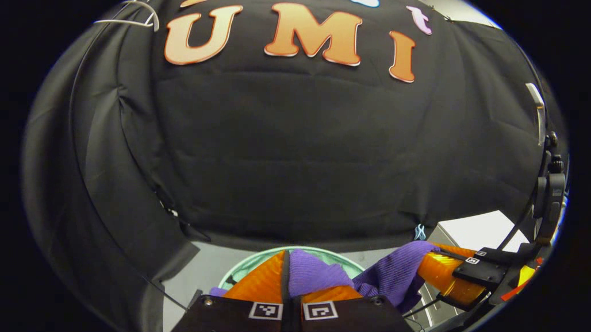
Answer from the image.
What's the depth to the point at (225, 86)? 23.0 inches
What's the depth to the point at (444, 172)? 28.7 inches
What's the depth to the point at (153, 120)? 24.2 inches
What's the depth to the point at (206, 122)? 25.0 inches
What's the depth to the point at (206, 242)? 34.3 inches
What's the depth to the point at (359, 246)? 38.0 inches
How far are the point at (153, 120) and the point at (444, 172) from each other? 56.6 inches
